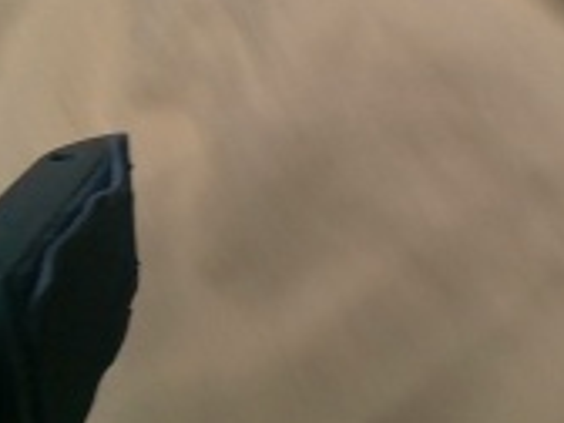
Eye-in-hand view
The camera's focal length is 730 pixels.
1. Could you check if the point at x=411, y=139 is closer to the camera than 30 centimeters?
Yes
2. Could you check if the point at x=407, y=334 is closer to the camera than 30 centimeters?
Yes
3. Could you check if the point at x=250, y=21 is closer to the camera than 30 centimeters?
Yes
4. Could you check if the point at x=21, y=41 is closer to the camera than 30 centimeters?
Yes
